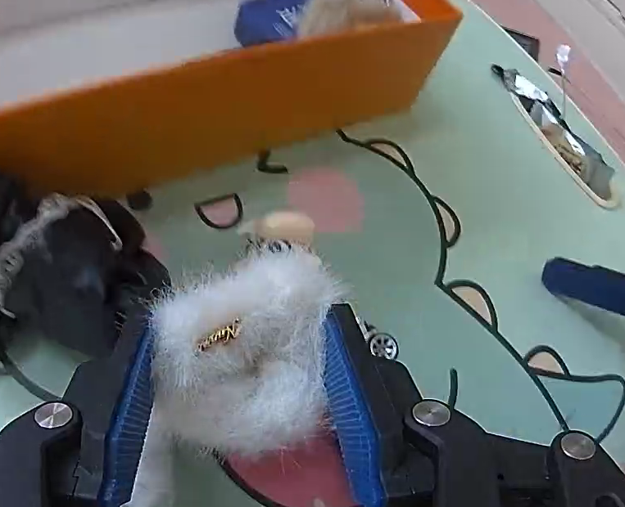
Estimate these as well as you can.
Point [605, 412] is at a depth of 207 millimeters.
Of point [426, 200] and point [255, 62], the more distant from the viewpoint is point [426, 200].
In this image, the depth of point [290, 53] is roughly 163 millimeters.
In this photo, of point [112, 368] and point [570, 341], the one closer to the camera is point [112, 368].
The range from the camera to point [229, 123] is 180 millimeters.
